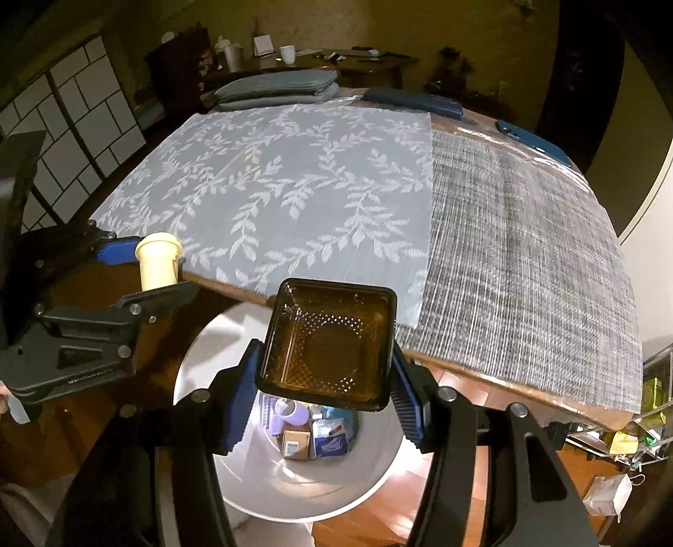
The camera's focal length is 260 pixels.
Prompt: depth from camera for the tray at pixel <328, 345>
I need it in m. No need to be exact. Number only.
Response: 0.12

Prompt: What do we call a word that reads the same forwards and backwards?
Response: It is called a palindrome.

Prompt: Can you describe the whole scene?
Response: Two black grippers work near a table spread with a leaf-patterned grey cloth and a woven grey one, with folded fabric at the far edge. Below is a white tub with small boxes and other items in it, standing on a shiny wooden floor. A cluttered desk with a white mug stands against the back wall.

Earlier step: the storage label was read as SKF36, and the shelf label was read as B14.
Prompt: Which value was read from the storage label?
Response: The storage label was read as SKF36.

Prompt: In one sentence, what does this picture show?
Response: A gripper holds a dark brown plastic container above a round white tub, beside a table covered with patterned cloths, while another gripper holds a small yellow cup-like object.

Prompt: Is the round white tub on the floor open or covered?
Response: Open

